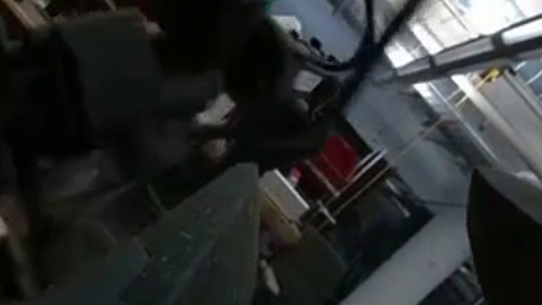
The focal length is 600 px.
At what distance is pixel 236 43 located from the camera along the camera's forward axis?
29.8 centimetres

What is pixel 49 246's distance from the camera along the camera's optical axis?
274 millimetres

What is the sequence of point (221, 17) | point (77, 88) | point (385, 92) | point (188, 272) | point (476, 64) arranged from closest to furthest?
point (188, 272)
point (77, 88)
point (221, 17)
point (476, 64)
point (385, 92)

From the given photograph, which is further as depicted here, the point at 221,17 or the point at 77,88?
the point at 221,17

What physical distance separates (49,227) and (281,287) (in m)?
3.480

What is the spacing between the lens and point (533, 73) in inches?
149.84

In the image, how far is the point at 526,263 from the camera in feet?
0.267

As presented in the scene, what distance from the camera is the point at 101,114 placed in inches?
10.23

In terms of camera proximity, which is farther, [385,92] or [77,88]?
[385,92]

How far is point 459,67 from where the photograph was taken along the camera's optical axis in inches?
155.90

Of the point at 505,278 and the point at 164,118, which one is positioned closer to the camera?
the point at 505,278

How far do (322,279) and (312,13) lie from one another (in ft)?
7.725

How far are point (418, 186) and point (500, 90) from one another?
1.064 m

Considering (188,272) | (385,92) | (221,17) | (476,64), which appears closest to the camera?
(188,272)

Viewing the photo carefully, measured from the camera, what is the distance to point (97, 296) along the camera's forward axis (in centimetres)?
6.4

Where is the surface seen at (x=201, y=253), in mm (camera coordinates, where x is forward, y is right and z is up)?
(74, -8, -12)

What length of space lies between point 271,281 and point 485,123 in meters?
2.581

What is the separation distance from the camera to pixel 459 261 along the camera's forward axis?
205.57 inches

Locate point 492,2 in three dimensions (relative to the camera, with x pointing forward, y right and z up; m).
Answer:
(3.974, 1.535, 1.030)

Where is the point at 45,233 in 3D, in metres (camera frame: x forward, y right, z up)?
(0.273, -0.097, -0.034)

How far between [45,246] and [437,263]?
5244 millimetres

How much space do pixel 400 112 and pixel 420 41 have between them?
631 millimetres

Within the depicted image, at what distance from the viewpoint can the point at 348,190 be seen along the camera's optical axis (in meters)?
4.997
